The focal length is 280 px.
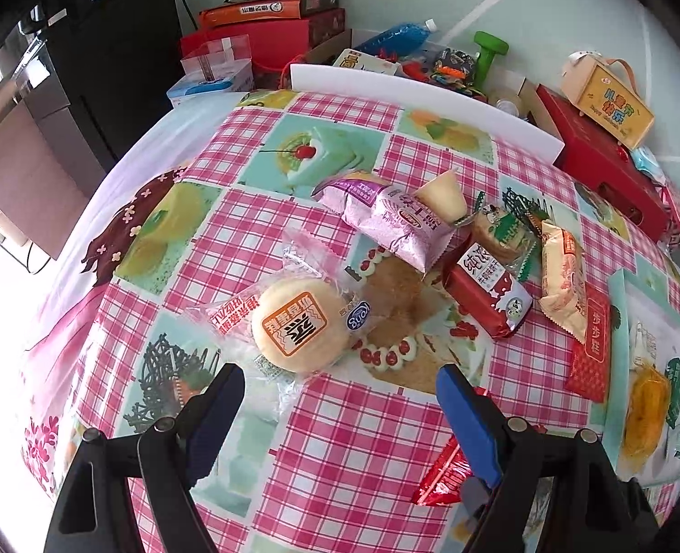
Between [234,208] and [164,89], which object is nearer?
[234,208]

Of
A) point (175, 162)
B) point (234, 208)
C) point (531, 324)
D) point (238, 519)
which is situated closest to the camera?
point (238, 519)

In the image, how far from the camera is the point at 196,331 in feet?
0.58

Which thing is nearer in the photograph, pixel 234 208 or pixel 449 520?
pixel 449 520

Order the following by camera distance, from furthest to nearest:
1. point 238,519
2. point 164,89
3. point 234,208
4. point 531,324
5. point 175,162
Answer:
point 164,89 → point 175,162 → point 234,208 → point 531,324 → point 238,519

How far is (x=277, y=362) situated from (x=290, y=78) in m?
0.39

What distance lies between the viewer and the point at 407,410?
15.9cm

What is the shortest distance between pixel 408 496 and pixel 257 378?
0.12 m

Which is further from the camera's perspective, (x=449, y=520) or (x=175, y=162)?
(x=175, y=162)

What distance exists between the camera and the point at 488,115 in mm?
287

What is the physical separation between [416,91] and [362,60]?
162 millimetres

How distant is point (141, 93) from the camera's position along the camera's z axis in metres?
0.35

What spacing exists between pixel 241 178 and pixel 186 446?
233 millimetres

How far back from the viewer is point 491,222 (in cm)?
20.4

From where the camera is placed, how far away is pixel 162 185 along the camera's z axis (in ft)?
0.79

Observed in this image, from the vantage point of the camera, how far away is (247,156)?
25.2 centimetres

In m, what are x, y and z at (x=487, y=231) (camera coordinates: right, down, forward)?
(0.116, -0.037, 0.198)

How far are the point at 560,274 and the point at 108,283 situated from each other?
1.269ft

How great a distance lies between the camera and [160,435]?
59 mm

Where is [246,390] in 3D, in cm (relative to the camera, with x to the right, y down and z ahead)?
(-6.0, 7.2, 16.1)

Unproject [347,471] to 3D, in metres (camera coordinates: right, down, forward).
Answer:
(0.005, 0.118, 0.141)

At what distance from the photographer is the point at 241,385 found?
0.10 m

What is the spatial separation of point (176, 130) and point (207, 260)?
22.9 cm
